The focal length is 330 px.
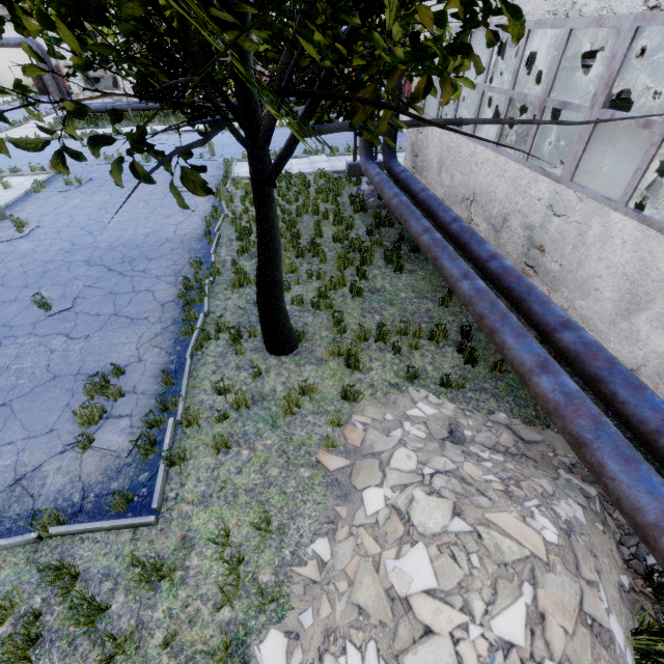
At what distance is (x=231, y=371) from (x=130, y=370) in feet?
6.88

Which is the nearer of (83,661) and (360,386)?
(83,661)

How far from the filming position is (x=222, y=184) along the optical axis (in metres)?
15.0

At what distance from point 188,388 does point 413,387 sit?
14.2ft

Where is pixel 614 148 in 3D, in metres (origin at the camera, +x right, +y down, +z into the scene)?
(5.93, -3.84, 6.96)

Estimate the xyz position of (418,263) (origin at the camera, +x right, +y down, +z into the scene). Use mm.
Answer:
(2544, -2026, 9750)

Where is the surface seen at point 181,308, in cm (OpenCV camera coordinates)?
(-378, -58, 830)

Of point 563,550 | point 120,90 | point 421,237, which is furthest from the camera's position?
point 120,90

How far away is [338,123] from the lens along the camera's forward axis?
152 inches

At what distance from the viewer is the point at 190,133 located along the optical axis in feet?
78.1

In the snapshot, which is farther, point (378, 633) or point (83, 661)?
point (83, 661)

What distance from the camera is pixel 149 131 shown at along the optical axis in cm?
2461

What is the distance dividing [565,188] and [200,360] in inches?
321

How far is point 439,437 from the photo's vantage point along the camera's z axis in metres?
5.47

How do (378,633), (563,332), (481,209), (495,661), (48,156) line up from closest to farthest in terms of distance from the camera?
(495,661)
(378,633)
(563,332)
(481,209)
(48,156)

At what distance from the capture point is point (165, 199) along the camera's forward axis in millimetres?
14000

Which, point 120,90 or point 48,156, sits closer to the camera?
point 48,156

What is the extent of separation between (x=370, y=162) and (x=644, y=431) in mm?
12048

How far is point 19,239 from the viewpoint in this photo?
37.5ft

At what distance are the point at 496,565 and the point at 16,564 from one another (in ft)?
19.2

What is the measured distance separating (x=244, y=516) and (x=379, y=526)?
1927 millimetres

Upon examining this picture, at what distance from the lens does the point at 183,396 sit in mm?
5941

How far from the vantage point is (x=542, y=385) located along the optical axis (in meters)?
4.85
